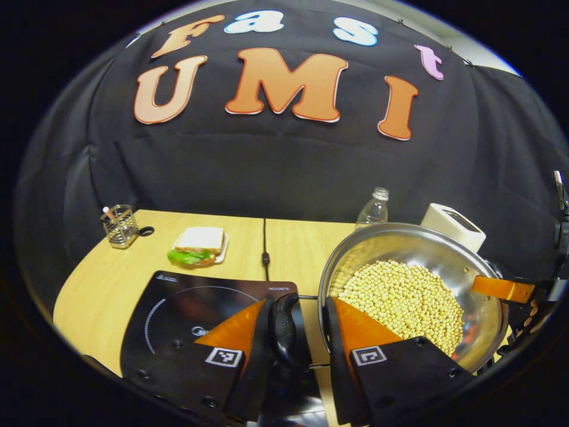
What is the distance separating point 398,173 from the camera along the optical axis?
62.1 cm

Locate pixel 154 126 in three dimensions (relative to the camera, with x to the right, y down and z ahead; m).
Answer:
(-0.481, -0.364, 0.504)

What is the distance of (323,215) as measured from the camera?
69.6 cm

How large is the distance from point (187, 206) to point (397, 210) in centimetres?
84.9

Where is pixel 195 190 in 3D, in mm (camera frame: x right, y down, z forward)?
(-325, -95, 633)

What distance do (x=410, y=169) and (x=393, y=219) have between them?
25.4 cm

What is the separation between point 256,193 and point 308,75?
19.34 inches

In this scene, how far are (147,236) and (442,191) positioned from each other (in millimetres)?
1154

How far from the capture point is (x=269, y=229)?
53.2 cm

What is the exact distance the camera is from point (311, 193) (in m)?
0.652

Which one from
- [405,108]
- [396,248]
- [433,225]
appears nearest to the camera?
[396,248]

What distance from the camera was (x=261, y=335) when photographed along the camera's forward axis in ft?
0.271

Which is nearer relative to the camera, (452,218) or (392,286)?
(392,286)

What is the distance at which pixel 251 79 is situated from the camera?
45.0 centimetres

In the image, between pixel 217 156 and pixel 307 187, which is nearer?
pixel 217 156

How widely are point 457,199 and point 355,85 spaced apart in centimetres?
74.9

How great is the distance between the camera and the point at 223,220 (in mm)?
570

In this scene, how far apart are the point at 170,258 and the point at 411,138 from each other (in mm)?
876

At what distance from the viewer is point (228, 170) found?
23.62 inches

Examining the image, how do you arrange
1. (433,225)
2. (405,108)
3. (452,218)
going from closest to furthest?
(452,218)
(433,225)
(405,108)

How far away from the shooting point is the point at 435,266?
182mm

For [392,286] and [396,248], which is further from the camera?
[396,248]

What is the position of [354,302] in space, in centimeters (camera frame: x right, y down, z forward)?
(6.6, 9.8, 15.6)
